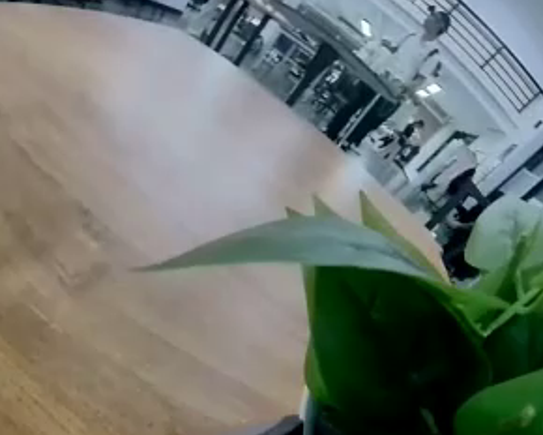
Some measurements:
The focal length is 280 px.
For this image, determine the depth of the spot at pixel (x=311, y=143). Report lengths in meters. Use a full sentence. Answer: The camera is separated from the spot at pixel (x=311, y=143) by 0.659 meters.
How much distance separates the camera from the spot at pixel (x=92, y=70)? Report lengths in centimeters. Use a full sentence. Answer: Looking through the camera, the spot at pixel (x=92, y=70) is about 32.8 centimeters away.
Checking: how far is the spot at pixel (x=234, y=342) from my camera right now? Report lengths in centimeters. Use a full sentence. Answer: Measured from the camera, the spot at pixel (x=234, y=342) is 15.7 centimeters away.
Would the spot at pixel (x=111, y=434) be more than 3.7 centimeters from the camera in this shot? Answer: yes
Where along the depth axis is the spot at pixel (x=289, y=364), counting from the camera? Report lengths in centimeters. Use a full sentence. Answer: The spot at pixel (x=289, y=364) appears at a camera distance of 16.4 centimeters.
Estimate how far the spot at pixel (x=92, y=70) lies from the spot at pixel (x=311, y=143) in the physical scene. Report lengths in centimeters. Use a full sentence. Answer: The vector from the spot at pixel (x=311, y=143) to the spot at pixel (x=92, y=70) has a length of 45.9 centimeters.
